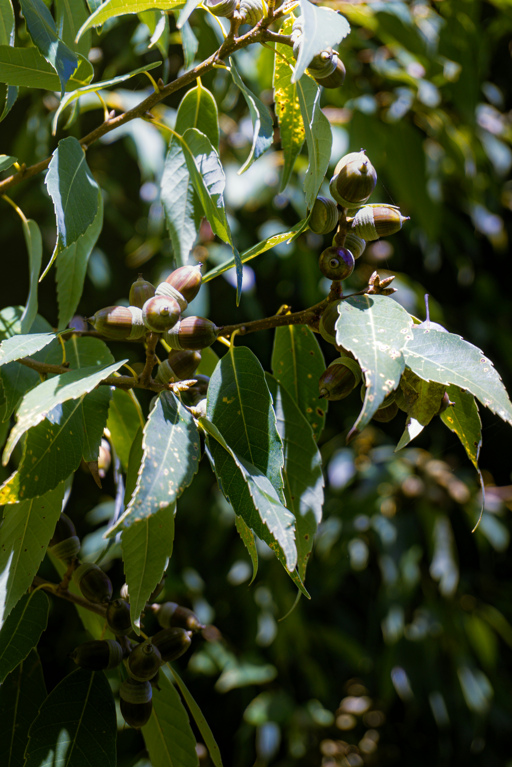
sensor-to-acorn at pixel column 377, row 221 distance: 267 mm
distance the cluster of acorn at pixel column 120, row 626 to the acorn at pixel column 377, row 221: 173 mm
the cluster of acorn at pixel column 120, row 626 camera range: 298 mm
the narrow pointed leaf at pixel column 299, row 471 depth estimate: 300 mm
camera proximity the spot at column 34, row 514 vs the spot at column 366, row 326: The spot at column 366, row 326
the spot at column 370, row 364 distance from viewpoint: 230 mm
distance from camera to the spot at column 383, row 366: 231 mm
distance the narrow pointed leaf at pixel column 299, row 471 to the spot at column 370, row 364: 81 mm
